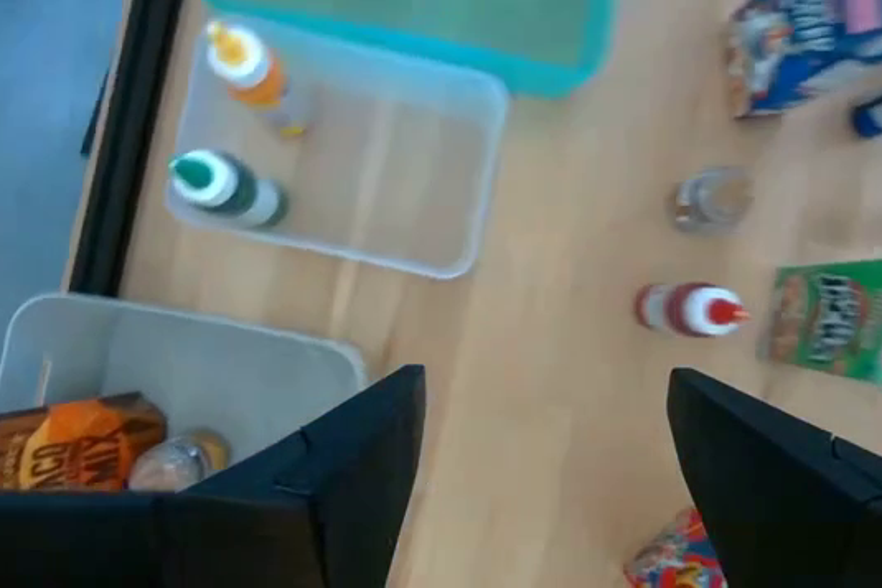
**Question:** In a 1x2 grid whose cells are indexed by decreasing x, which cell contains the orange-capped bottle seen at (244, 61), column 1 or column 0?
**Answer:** column 1

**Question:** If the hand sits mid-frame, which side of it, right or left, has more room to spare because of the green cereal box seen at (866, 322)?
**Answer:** left

